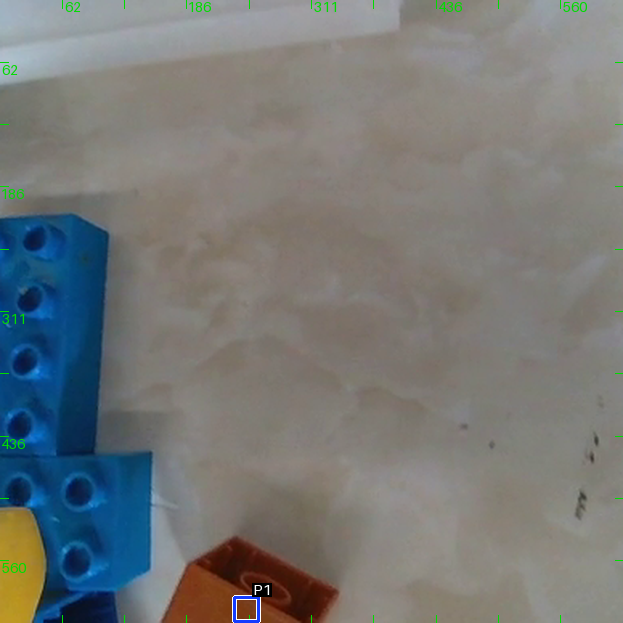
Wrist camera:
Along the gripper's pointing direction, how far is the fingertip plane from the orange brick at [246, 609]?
approx. 0.024 metres
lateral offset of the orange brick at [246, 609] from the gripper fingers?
left: 0.020 metres
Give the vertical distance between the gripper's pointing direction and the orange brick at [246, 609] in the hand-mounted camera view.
down: 0.045 metres
